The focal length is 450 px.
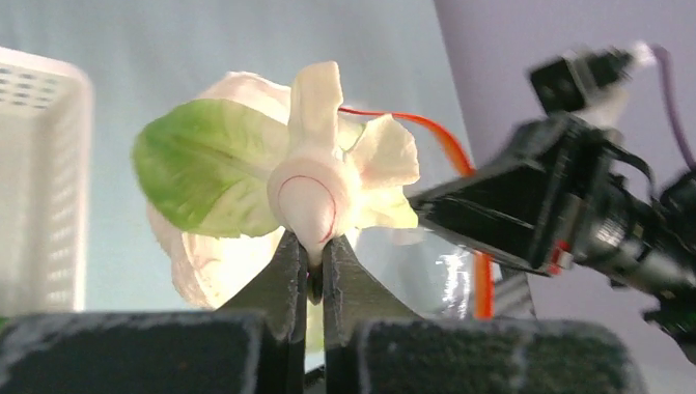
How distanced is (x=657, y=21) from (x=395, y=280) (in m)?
0.55

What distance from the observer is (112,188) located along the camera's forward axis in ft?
1.26

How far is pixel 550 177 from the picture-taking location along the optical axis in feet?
0.91

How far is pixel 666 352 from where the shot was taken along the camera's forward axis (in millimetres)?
716

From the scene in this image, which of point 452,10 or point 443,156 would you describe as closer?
point 443,156

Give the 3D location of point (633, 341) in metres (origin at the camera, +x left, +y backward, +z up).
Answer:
(-0.458, -0.747, -0.233)

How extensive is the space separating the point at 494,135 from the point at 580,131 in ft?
2.02

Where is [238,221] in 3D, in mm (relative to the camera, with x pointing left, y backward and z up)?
(35, -141, -8)

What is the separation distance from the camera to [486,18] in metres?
0.86

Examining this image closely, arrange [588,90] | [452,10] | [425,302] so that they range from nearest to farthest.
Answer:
1. [588,90]
2. [425,302]
3. [452,10]

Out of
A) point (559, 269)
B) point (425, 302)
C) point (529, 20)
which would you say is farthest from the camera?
point (529, 20)

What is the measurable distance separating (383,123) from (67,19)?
39.0 cm

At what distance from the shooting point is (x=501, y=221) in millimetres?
279

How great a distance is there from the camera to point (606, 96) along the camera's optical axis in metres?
0.30

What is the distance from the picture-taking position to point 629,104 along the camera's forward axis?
71.7 cm

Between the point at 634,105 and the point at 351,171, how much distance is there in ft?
2.46

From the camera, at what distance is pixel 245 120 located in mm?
139

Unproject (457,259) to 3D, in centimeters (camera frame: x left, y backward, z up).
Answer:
(-17.6, -73.5, -10.1)

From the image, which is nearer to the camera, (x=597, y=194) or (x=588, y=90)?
(x=597, y=194)

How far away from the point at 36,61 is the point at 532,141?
337 mm

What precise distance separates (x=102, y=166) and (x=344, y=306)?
1.227ft

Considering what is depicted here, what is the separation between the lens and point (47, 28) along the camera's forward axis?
37.0 centimetres

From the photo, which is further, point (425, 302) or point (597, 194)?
point (425, 302)
